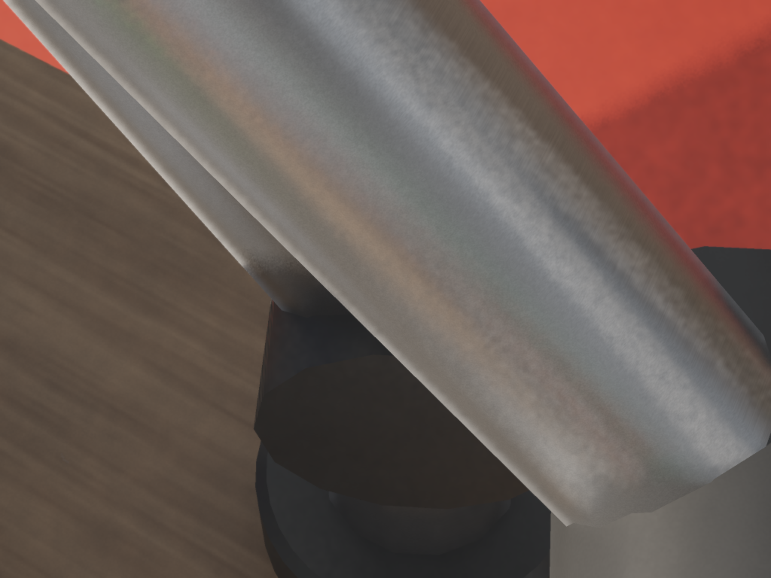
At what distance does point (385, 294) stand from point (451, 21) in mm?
57

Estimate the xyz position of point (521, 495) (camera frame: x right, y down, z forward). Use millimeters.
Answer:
(45, 69, 540)

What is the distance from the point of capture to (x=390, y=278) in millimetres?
330

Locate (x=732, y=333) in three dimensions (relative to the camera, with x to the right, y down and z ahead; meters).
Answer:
(0.077, 0.010, 0.362)

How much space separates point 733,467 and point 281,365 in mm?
120

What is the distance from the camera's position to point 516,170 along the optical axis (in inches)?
12.76

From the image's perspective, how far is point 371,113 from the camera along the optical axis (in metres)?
0.309

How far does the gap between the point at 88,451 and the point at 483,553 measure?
15.5 cm

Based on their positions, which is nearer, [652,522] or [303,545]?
[652,522]

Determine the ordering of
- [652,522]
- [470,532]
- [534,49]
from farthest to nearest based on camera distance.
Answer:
[534,49], [470,532], [652,522]

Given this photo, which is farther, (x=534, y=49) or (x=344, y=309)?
(x=534, y=49)

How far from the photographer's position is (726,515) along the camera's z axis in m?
0.355

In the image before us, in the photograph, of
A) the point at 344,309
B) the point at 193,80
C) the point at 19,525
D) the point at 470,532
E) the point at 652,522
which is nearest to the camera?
the point at 193,80

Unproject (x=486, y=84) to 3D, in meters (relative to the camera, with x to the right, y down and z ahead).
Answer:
(0.020, -0.040, 0.321)

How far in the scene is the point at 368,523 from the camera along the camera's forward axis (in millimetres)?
521

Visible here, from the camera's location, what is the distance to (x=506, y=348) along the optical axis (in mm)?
338

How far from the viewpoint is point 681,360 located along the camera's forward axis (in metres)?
0.350

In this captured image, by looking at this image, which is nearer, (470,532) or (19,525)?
(470,532)

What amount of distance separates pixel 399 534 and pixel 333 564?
0.026m

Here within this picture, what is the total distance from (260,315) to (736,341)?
0.289 m

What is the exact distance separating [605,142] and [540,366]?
128.5 cm

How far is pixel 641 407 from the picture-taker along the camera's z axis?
1.142 feet

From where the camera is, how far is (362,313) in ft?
1.138
